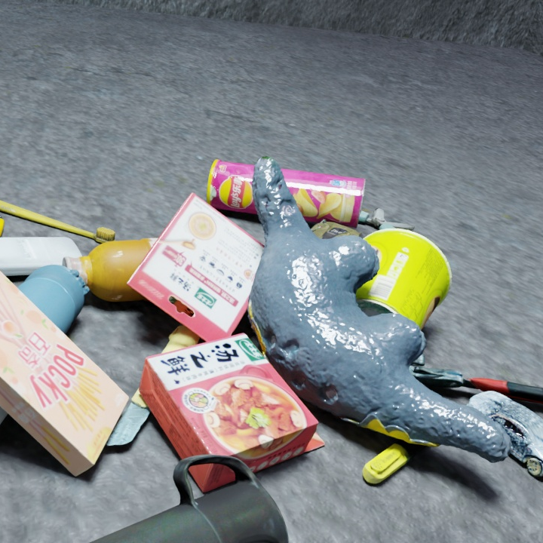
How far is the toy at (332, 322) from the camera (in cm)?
63.5
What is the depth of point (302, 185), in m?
0.927
